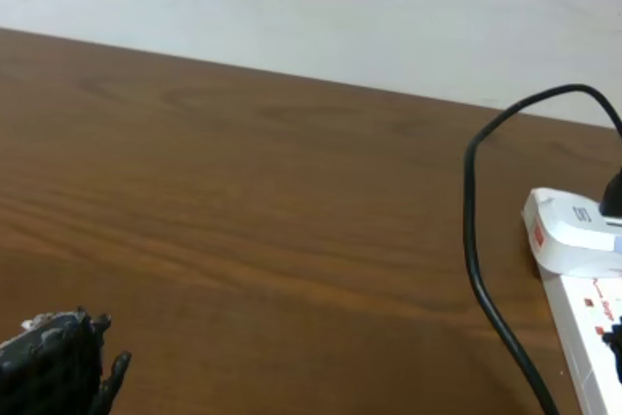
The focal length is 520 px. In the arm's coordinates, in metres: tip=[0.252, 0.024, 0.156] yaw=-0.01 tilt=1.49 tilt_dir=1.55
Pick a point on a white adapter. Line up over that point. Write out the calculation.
White adapter: pixel (585, 227)
Spot straight below the gripper: below the image
Gap right in the image ≈ 0.163 m
Gap up in the image ≈ 0.203 m
Image right, in the arm's axes = (cos(yaw), sin(yaw)) = (cos(-0.01), sin(-0.01)) = (1.000, -0.010)
Image up, in the arm's axes = (-sin(yaw), cos(yaw)) = (0.010, 1.000)
Move = gap right × image right + gap up × image up = 0.163 × (1.000, -0.010) + 0.203 × (0.010, 1.000) = (0.165, 0.201) m
New position = tip + move = (0.252, 0.024) + (0.165, 0.201) = (0.417, 0.225) m
Length of the move = √(0.165² + 0.201²) = 0.260 m
Lined up already (within 0.02 m)? 0.260 ≥ 0.02, so no
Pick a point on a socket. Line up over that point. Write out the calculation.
Socket: pixel (593, 345)
Spot straight below the gripper: below the image
Gap right in the image ≈ 0.156 m
Gap up in the image ≈ 0.140 m
Image right, in the arm's axes = (cos(yaw), sin(yaw)) = (cos(-0.01), sin(-0.01)) = (1.000, -0.010)
Image up, in the arm's axes = (-sin(yaw), cos(yaw)) = (0.010, 1.000)
Move = gap right × image right + gap up × image up = 0.156 × (1.000, -0.010) + 0.140 × (0.010, 1.000) = (0.157, 0.138) m
New position = tip + move = (0.252, 0.024) + (0.157, 0.138) = (0.409, 0.162) m
Length of the move = √(0.157² + 0.138²) = 0.209 m
Lined up already (within 0.02 m)? 0.209 ≥ 0.02, so no
